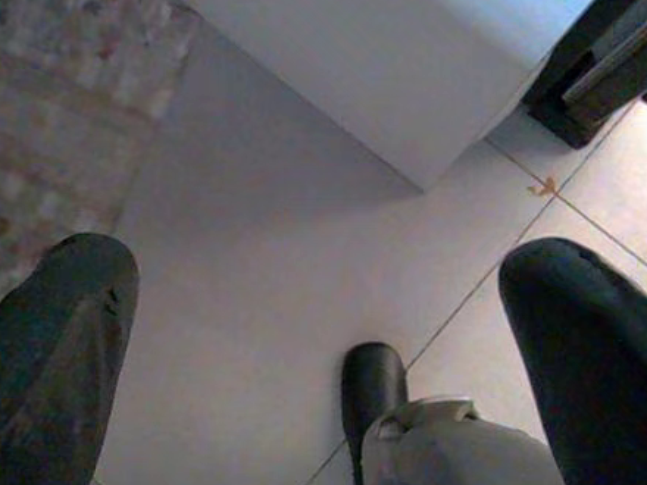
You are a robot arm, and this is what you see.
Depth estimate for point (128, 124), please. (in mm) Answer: 652 millimetres or so.
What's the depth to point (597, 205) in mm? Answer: Close to 623 millimetres.
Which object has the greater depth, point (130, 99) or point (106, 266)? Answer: Point (130, 99), it's more distant.
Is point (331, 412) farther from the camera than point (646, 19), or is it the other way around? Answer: I'd go with point (331, 412).
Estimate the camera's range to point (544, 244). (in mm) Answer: Somewhere near 100 millimetres.
